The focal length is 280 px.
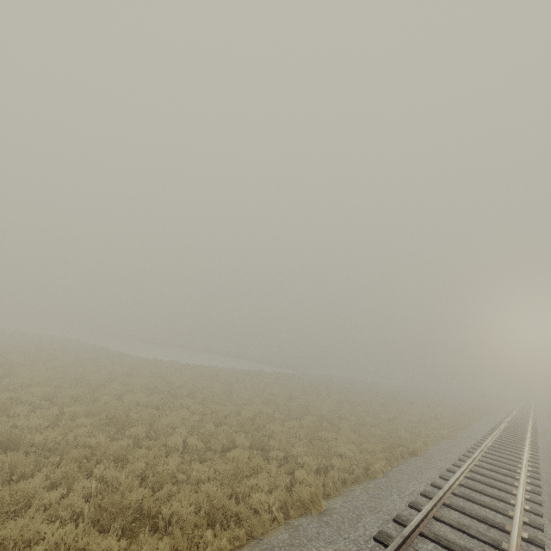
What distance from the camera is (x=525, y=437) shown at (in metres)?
18.7

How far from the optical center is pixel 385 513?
255 inches

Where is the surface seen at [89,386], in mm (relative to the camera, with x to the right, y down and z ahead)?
(-9683, 5792, 14312)

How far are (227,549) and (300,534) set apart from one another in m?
1.51

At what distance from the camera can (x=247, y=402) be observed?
55.6 feet

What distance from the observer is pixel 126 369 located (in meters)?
21.6

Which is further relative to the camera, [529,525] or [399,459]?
[399,459]

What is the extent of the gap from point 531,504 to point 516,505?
1.56 m

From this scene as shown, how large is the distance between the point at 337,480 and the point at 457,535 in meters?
3.40

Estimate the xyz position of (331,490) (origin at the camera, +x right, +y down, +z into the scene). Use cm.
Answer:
(165, 627, 804)

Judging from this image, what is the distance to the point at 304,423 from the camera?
46.9ft

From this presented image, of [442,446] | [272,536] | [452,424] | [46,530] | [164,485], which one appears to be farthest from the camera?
[452,424]

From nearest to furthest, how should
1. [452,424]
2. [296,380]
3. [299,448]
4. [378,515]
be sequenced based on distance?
[378,515] → [299,448] → [452,424] → [296,380]

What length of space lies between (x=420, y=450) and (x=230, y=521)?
32.6ft

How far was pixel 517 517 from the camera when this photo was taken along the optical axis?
679cm

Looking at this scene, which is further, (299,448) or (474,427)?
(474,427)

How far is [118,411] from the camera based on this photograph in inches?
451

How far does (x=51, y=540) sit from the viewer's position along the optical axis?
4.26 metres

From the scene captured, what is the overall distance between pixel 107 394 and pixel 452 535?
48.1 ft

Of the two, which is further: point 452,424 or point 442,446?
point 452,424

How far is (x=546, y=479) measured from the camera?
35.9 ft
